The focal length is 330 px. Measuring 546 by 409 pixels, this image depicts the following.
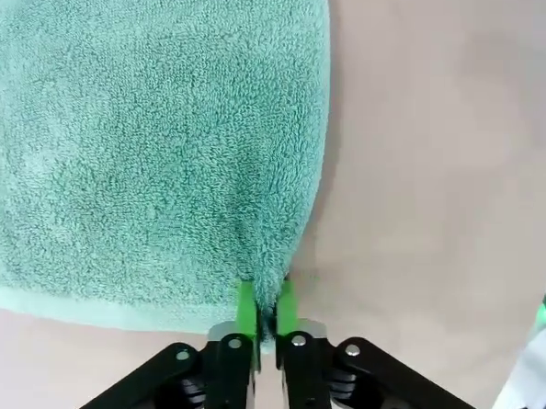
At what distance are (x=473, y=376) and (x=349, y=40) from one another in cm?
21.4

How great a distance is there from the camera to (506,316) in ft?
0.519

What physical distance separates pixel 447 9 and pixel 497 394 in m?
0.255

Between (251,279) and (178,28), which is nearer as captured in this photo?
(178,28)

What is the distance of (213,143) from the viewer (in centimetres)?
13.6

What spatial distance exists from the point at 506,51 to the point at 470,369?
186 mm

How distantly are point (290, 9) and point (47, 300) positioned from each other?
206mm

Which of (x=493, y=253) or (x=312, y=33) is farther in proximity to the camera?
(x=493, y=253)

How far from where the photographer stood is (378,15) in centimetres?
11.7

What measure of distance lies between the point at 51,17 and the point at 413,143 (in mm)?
180

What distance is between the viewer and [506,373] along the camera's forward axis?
17.3 centimetres

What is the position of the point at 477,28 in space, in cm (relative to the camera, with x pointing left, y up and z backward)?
(-9.1, 7.9, -11.4)

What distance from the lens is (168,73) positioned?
0.418 feet

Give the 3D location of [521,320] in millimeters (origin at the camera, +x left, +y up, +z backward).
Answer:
(-157, -71, -159)

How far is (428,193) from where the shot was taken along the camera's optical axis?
0.455 ft

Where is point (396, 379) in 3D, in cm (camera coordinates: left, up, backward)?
(-3.6, -5.1, -8.4)

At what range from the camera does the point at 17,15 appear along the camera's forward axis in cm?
11.6

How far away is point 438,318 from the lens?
0.159m

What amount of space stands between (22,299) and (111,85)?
0.505 ft

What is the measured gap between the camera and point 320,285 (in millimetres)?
154
